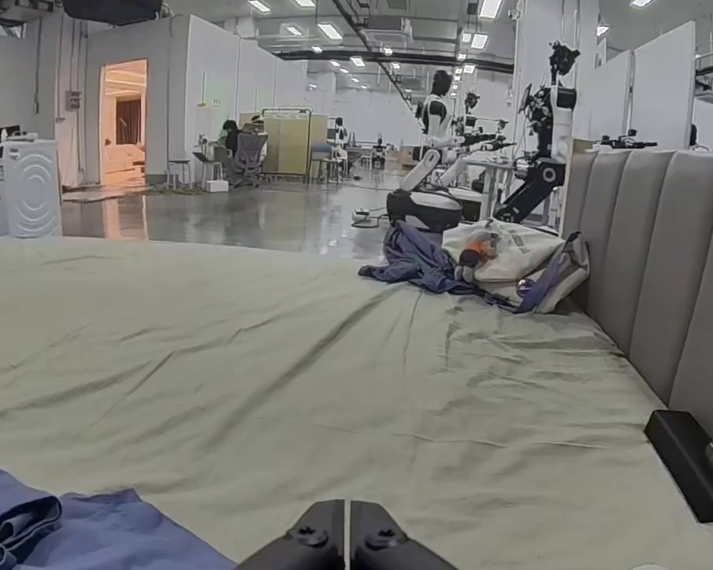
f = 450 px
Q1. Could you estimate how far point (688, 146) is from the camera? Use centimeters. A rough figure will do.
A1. 200 cm

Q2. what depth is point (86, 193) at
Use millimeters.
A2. 6053 mm

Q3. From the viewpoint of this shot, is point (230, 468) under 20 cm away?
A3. No

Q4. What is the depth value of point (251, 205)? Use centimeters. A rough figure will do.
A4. 551 cm

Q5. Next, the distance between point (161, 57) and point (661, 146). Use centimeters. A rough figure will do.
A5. 723 cm

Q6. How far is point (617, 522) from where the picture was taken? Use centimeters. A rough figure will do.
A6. 32 cm

